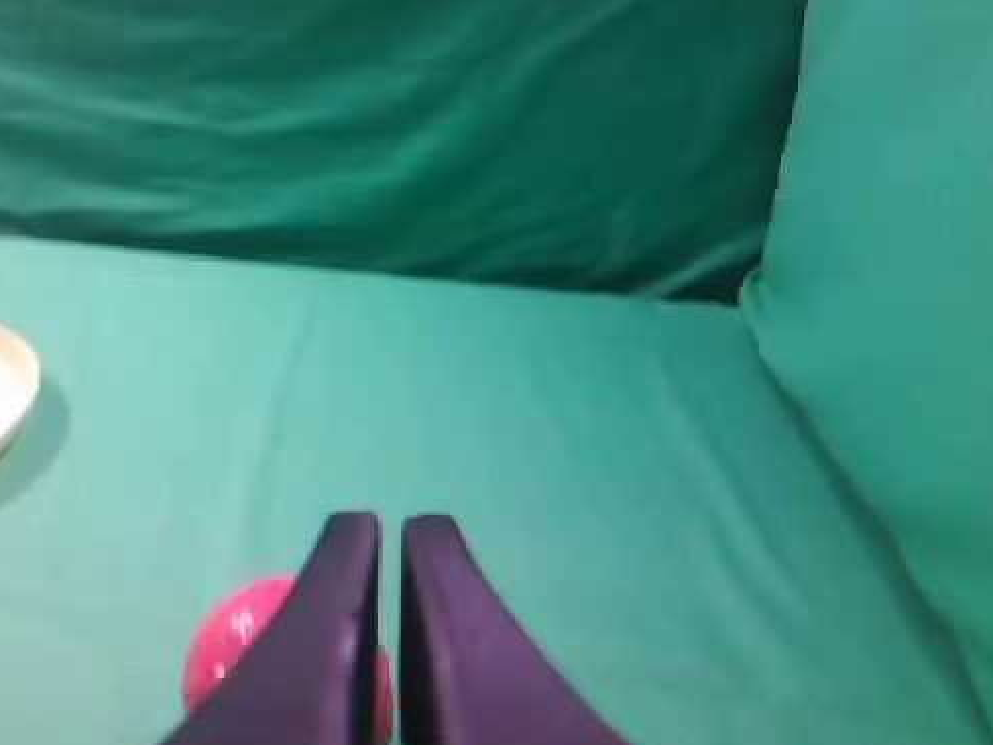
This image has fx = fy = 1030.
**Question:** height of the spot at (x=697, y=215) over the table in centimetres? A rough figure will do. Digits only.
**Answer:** 5

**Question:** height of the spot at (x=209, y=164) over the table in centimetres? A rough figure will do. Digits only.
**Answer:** 6

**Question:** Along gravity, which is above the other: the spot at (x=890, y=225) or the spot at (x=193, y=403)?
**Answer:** spot at (x=890, y=225)

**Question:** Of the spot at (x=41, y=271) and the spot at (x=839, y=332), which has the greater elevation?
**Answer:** spot at (x=839, y=332)

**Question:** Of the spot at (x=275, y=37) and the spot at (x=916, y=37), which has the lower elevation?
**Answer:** spot at (x=275, y=37)

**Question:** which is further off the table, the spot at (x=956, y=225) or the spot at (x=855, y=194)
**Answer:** spot at (x=956, y=225)

